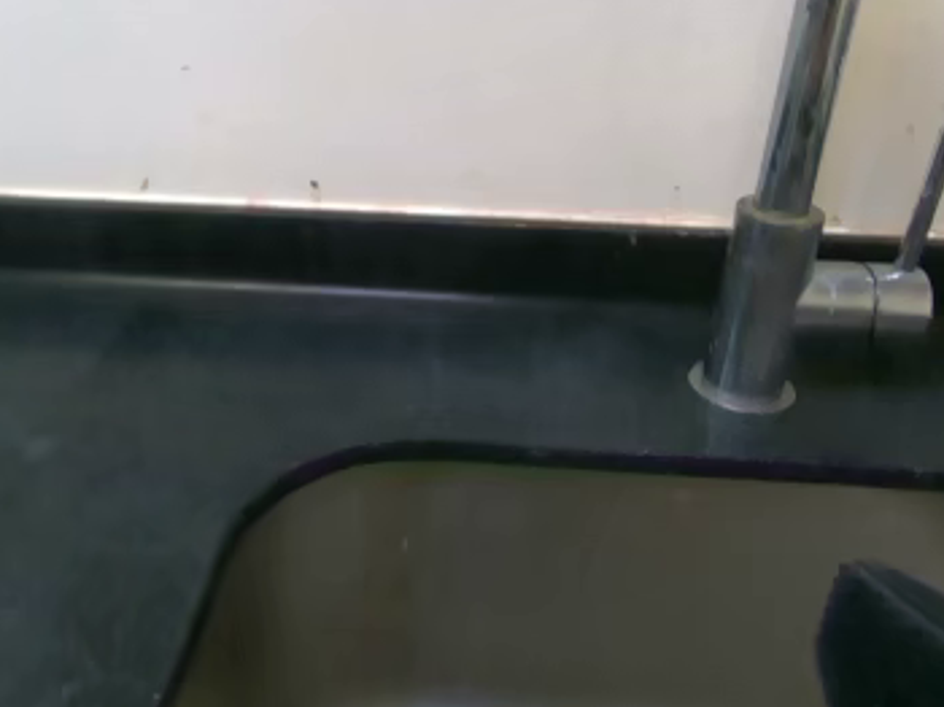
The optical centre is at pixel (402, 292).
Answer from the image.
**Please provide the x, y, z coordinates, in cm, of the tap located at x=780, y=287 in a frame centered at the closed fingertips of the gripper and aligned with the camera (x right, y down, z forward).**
(16.3, -3.2, 28.2)

